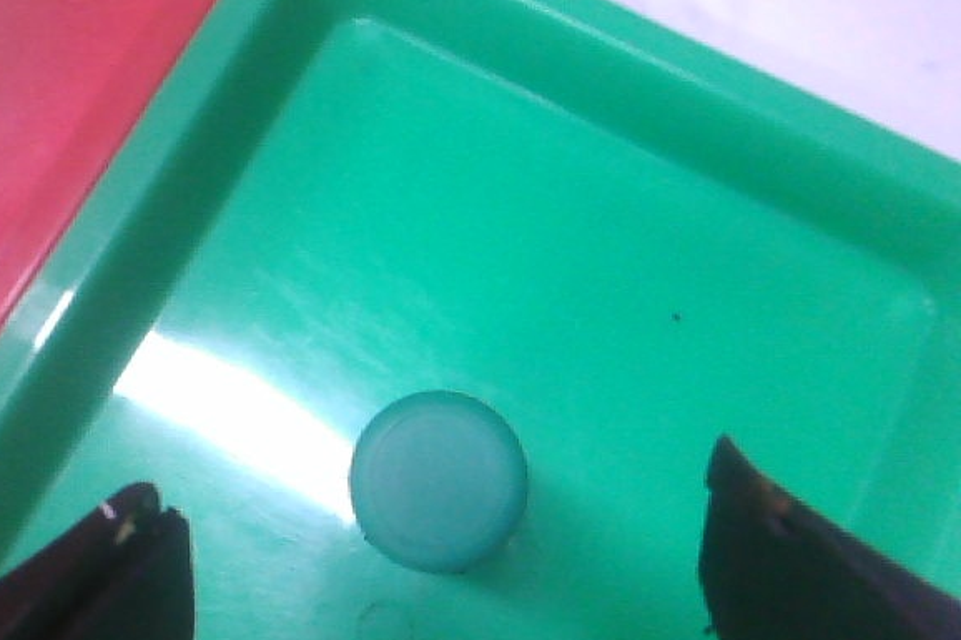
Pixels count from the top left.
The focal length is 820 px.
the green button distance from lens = 7 in.
